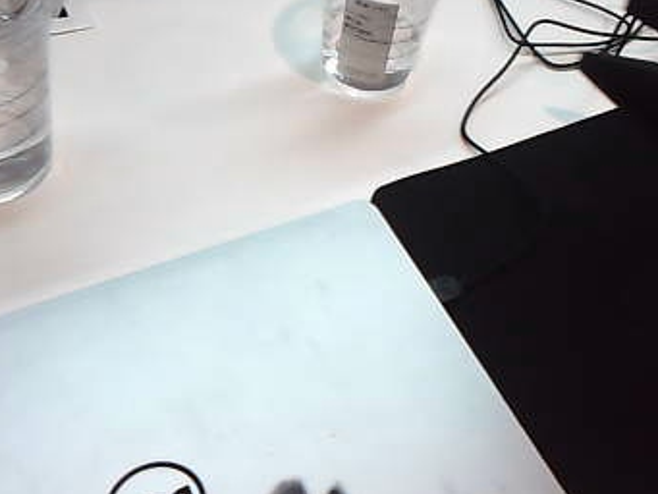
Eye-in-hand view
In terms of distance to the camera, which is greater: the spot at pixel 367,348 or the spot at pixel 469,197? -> The spot at pixel 469,197
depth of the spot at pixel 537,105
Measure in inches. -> ~23.0in
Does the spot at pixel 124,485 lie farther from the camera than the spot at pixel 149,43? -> No
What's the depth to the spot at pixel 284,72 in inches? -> ~22.6in
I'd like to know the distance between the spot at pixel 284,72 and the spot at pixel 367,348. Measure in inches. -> ~8.7in
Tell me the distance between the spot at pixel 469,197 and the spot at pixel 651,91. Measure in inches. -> ~5.7in
